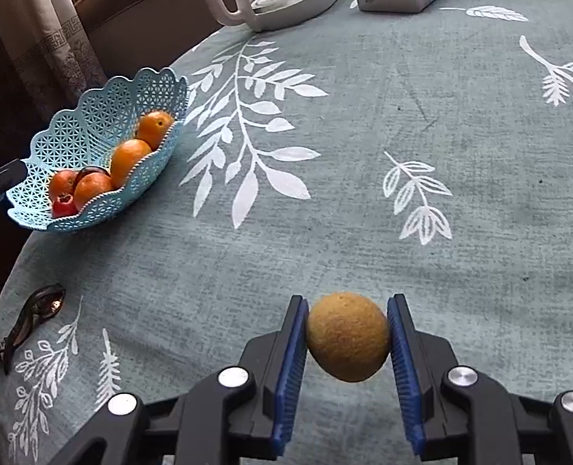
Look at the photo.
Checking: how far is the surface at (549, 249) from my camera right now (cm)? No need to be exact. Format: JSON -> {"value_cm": 15}
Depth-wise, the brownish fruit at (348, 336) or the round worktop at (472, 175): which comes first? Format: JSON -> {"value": "brownish fruit"}
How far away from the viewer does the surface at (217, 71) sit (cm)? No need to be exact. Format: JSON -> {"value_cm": 42}
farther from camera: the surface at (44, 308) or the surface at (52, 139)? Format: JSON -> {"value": "surface at (52, 139)"}
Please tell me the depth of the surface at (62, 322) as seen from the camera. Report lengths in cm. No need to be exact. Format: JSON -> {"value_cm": 25}
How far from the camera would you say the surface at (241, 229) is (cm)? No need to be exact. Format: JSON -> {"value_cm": 24}
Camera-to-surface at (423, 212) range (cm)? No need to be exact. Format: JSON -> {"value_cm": 19}
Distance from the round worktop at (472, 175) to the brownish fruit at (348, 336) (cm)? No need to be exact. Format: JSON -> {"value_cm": 14}
